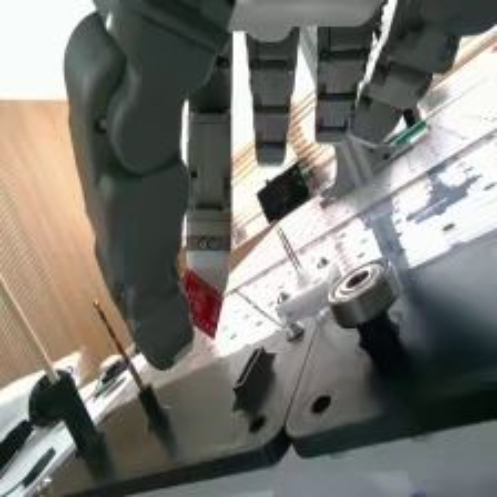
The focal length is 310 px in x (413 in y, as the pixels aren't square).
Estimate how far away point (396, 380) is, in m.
0.09
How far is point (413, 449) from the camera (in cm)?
7.5
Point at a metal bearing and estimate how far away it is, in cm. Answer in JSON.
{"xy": [367, 291], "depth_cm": 9.8}
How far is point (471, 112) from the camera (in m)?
0.38
